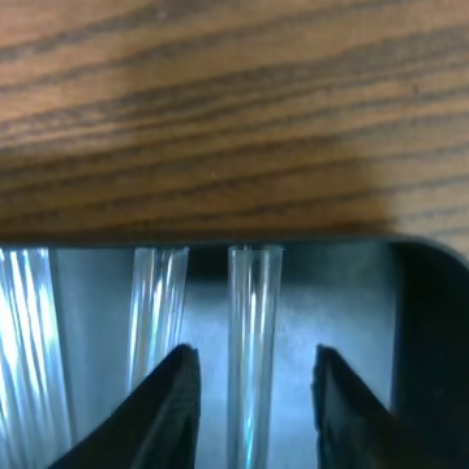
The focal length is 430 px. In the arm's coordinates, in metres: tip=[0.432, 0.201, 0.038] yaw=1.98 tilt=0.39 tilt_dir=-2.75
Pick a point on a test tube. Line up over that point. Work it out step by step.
Test tube: pixel (254, 262)
Spot straight below the gripper: (268, 292)
Error right in the picture ≈ -0.005 m
Error up in the picture ≈ 0.011 m
Picture right, in the arm's axes = (cos(yaw), sin(yaw)) = (cos(1.98), sin(1.98)) = (-0.398, 0.917)
Picture up, in the arm's axes = (-sin(yaw), cos(yaw)) = (-0.917, -0.398)
Move = error right × picture right + error up × picture up = -0.005 × (-0.398, 0.917) + 0.011 × (-0.917, -0.398) = (-0.008, -0.009) m
New position = tip + move = (0.432, 0.201) + (-0.008, -0.009) = (0.424, 0.192) m
Distance to move = √((-0.008)² + (-0.009)²) = 0.012 m
Lined up before the move (within 0.02 m)? 0.012 < 0.02, so yes
